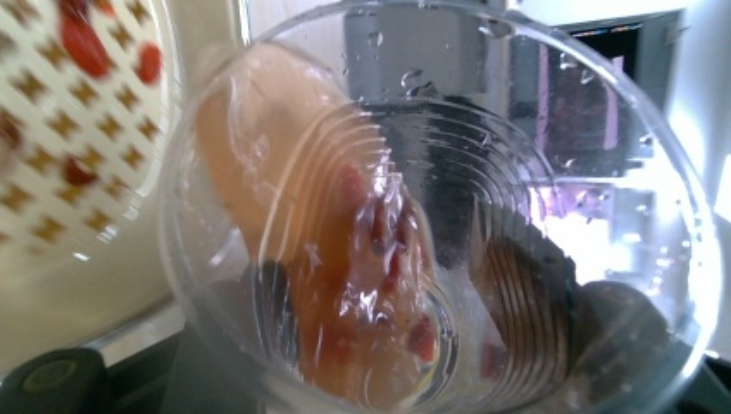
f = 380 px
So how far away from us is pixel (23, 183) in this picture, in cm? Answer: About 9.7 cm
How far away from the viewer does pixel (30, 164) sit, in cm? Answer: About 9.8 cm
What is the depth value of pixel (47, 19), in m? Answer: About 0.097 m
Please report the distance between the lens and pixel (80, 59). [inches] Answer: About 4.1 in
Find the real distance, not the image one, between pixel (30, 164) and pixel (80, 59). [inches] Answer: About 1.3 in
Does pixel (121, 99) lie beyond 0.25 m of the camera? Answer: No
